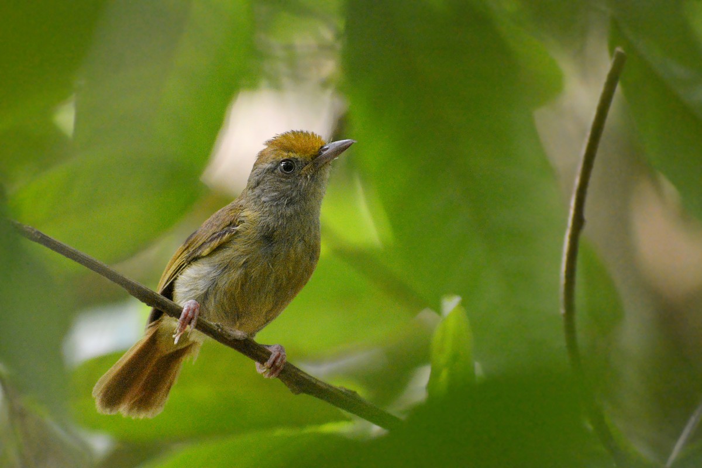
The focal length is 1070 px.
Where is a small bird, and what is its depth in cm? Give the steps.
Position in the image: (231, 271)
Edge pixels: (122, 412), (337, 141)
Size in pixels = √((337 - 122)² + (412 - 141)²) = 346 px
True size ≈ 12.3 cm
Distance from the camera = focal length × true size / size in pixels = 1070 × 12.3 / 346 = 38.0 cm
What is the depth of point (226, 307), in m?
0.37
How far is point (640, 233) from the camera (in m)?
0.44
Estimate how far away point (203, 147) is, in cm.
24.5
